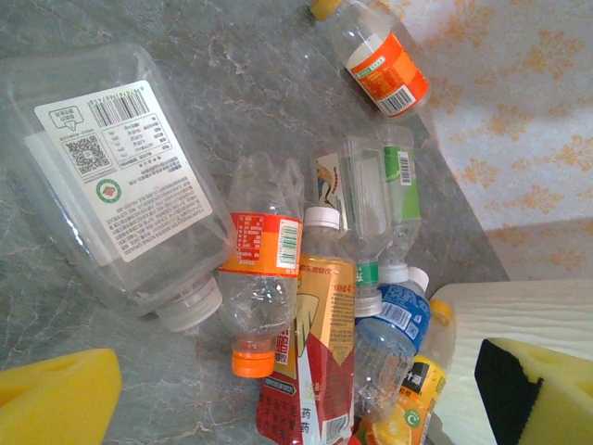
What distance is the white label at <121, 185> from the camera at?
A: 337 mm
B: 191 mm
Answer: B
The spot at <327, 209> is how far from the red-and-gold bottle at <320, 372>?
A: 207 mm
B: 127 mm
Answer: B
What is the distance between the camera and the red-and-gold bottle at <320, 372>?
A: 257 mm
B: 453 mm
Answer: A
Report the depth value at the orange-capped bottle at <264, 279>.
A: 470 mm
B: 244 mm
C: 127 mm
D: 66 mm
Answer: B
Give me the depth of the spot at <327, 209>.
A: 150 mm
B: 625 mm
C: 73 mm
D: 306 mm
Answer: D
